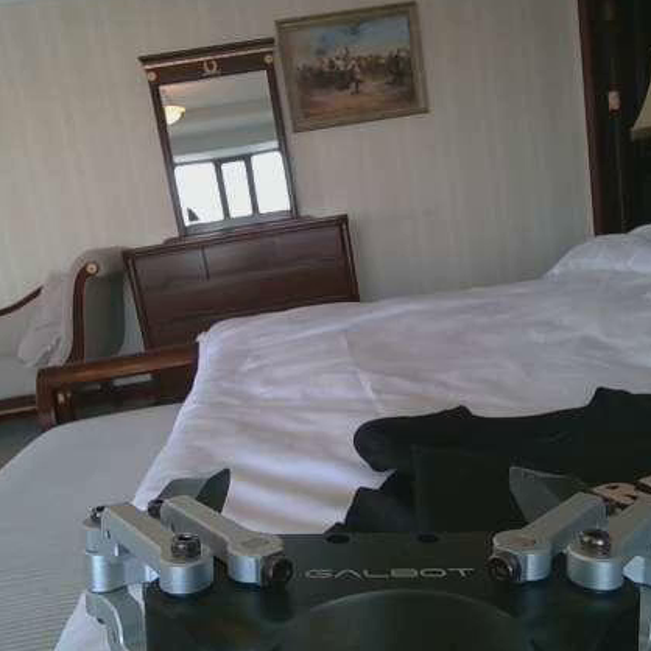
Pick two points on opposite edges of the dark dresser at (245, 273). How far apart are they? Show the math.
Physical span ≈ 112.6 cm
Endpoints: (136, 301), (350, 248)
Span in the image = √((350 − 136)² + (301 − 248)²) = 220 px
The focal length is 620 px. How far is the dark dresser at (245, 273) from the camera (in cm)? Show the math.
Distance from the camera = focal length × physical span ÷ span in the image = 620 × 112.6 ÷ 220 = 317.3 cm
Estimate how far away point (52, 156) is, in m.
3.398
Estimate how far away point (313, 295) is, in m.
3.208
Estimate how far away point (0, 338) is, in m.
3.360
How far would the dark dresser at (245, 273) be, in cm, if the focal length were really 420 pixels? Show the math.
Distance from the camera = focal length × physical span ÷ span in the image = 420 × 112.6 ÷ 220 = 215.0 cm
